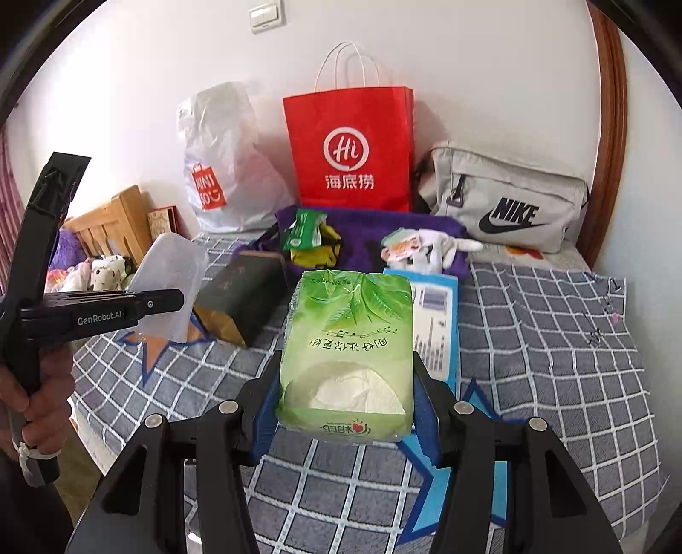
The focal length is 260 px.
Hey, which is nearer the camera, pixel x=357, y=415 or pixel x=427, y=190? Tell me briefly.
Pixel x=357, y=415 sits closer.
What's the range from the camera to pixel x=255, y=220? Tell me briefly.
Maybe 51.4 centimetres.
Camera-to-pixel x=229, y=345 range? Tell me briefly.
Roughly 30.6 centimetres from the viewpoint.
